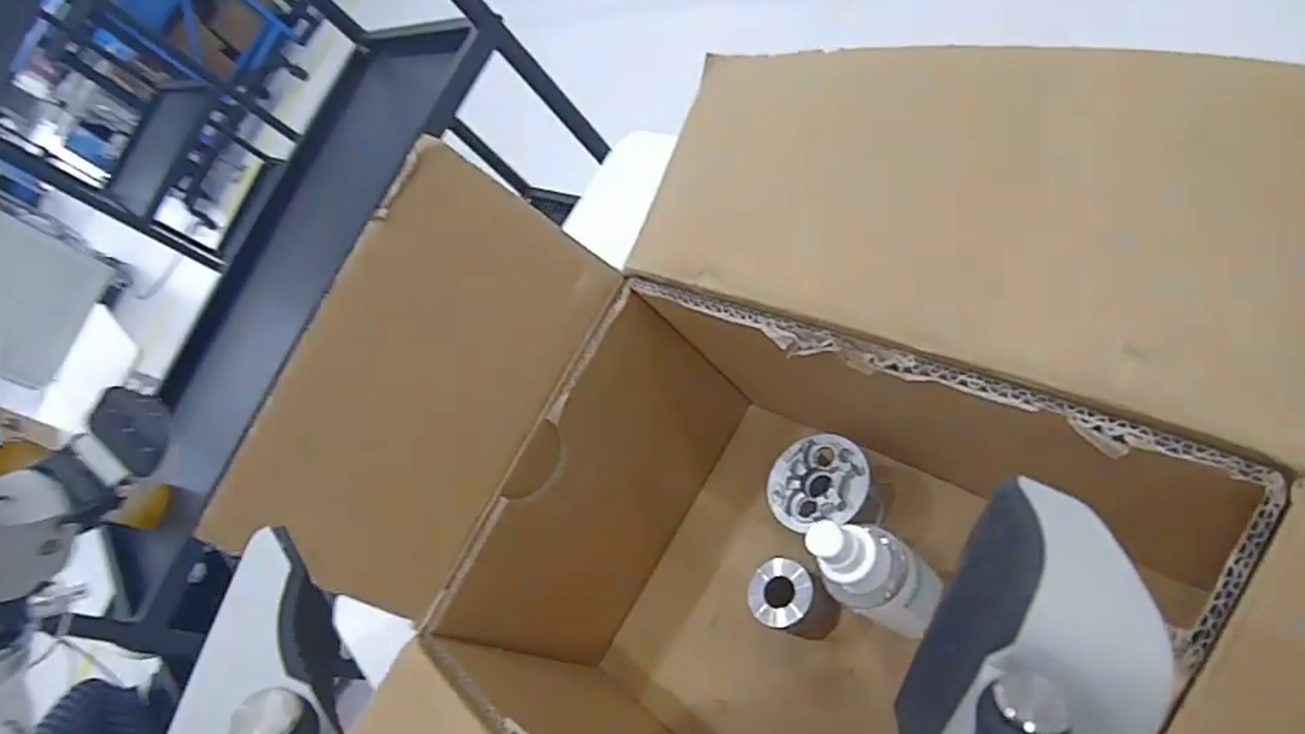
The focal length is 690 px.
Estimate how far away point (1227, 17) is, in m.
1.061
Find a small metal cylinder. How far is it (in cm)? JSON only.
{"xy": [784, 595], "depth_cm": 38.9}
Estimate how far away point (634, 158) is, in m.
0.681
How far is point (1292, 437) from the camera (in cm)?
18.1
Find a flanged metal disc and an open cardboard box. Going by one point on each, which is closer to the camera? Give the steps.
Flanged metal disc: pixel (820, 480), depth ≈ 38.4 cm
Open cardboard box: pixel (1055, 205), depth ≈ 23.4 cm
Comparison: 23.4 < 38.4
Closer: open cardboard box
